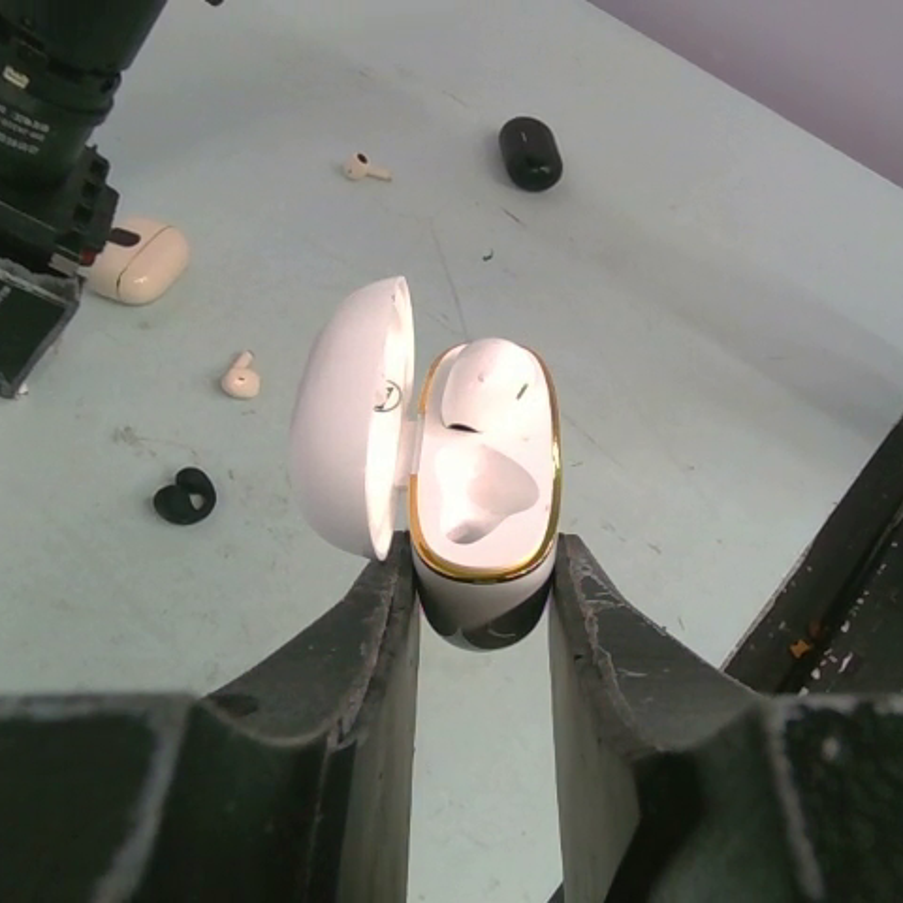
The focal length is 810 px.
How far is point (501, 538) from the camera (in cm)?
11.7
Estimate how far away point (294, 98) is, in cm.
56.2
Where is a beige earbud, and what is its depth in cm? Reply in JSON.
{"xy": [358, 170], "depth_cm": 51.4}
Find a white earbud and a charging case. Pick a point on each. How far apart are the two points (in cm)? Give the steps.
White earbud: pixel (491, 377), depth ≈ 13.2 cm
Charging case: pixel (380, 443), depth ≈ 11.4 cm
Difference in the image plane ≈ 1.9 cm
Depth difference = 13.2 - 11.4 = 1.8 cm
Straight-line distance = √(difference in the image plane² + depth difference²) = √(1.9² + 1.8²) = 2.6 cm
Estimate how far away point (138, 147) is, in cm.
49.4
